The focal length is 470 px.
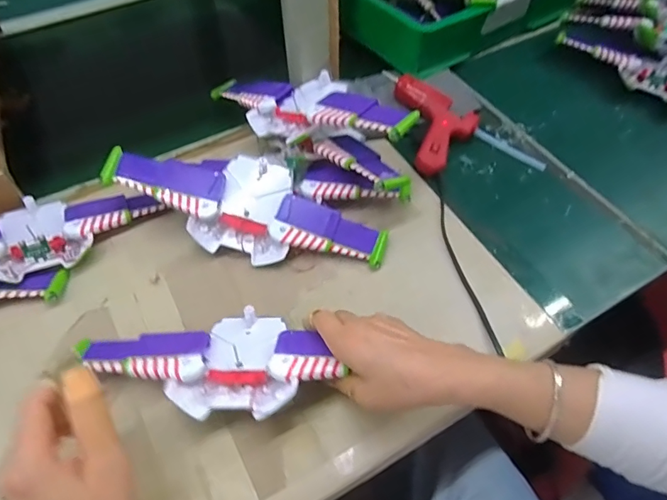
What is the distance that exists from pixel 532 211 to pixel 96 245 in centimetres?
48.5

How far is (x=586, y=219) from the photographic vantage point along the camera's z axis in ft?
1.739

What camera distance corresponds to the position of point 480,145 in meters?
0.595

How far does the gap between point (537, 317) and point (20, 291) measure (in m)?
0.504

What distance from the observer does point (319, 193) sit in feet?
1.677

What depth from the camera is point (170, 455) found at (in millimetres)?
384

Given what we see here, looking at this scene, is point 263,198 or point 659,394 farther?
point 263,198

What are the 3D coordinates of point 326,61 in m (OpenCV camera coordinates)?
(-0.009, -0.233, 0.578)

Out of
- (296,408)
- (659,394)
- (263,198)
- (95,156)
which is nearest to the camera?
(659,394)

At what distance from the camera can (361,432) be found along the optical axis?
0.391 meters

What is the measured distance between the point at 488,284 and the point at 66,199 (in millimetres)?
480

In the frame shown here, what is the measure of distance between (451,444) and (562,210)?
298 mm

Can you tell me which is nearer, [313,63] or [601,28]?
[313,63]

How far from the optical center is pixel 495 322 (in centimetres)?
44.9

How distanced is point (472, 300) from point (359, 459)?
0.624 ft

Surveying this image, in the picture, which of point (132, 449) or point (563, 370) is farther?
point (132, 449)

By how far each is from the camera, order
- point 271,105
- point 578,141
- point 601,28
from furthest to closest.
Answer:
point 601,28 → point 578,141 → point 271,105

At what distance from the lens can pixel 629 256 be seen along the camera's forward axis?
1.652 ft

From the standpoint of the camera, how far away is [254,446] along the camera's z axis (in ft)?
1.280

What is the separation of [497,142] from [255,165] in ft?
1.034

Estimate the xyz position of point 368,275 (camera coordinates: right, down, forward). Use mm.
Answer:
(36, 27, 487)

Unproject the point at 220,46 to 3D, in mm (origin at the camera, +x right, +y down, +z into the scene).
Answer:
(-234, -420, 963)

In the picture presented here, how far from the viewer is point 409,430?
1.261 feet
